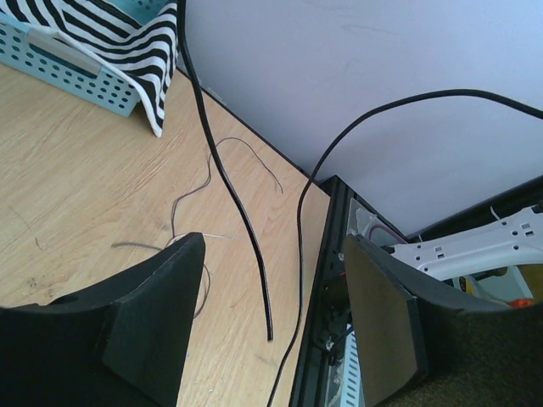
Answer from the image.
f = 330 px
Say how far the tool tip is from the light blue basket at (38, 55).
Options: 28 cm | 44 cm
44 cm

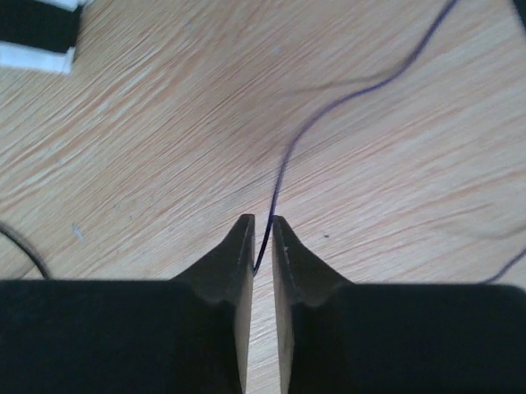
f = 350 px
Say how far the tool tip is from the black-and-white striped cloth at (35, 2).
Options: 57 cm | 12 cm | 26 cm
12 cm

